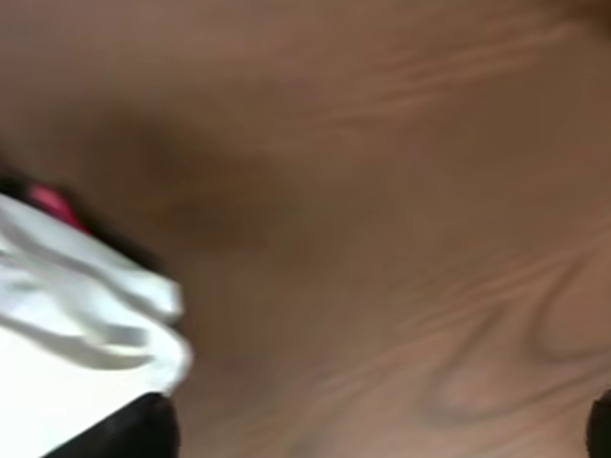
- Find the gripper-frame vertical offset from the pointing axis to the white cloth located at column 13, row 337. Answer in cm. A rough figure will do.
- Down by 8 cm.
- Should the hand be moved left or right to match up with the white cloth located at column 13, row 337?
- Left.
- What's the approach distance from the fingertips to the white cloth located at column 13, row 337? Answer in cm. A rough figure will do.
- 13 cm.
